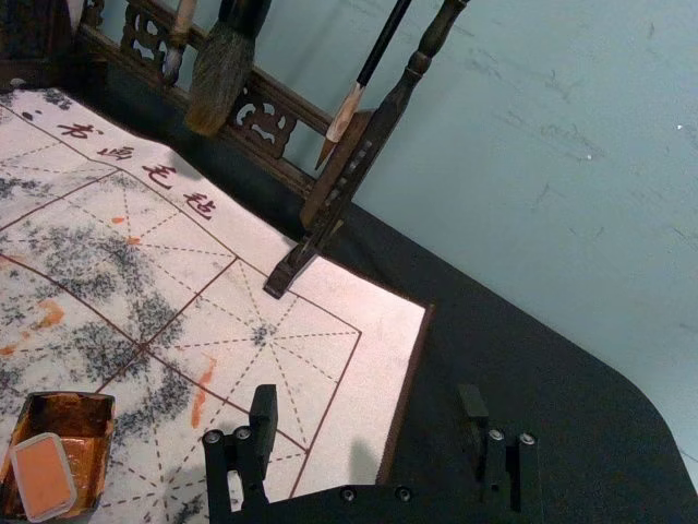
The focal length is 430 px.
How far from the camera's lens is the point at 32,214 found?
24.1cm

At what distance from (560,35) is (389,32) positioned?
6.94 inches

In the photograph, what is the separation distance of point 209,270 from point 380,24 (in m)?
0.248

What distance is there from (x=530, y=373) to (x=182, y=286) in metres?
0.285

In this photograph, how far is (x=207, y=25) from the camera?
1.265 feet

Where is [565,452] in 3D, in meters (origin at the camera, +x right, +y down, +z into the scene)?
(0.160, 0.139, 0.311)

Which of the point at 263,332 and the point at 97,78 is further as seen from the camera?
the point at 97,78

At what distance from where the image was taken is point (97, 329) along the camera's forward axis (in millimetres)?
213

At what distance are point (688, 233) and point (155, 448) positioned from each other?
429mm

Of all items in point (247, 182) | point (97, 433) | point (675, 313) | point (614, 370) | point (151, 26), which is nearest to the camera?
point (97, 433)

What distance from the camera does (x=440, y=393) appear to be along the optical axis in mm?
292

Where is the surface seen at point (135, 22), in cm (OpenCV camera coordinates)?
(-14.5, -16.5, 29.3)

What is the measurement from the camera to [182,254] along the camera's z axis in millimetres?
273

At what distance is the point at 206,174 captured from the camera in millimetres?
344

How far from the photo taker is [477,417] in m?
0.145

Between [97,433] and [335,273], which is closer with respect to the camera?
[97,433]

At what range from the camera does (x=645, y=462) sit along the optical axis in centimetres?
35.0

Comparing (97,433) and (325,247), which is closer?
(97,433)

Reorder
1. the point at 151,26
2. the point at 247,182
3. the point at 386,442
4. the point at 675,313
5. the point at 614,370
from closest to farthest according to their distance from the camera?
the point at 386,442 → the point at 151,26 → the point at 247,182 → the point at 675,313 → the point at 614,370

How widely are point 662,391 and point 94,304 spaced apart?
0.518 m

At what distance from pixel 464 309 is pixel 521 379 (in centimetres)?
7.4

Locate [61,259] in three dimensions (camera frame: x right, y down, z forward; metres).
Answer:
(-0.153, -0.001, 0.228)

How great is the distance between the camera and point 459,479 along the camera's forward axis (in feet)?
0.822
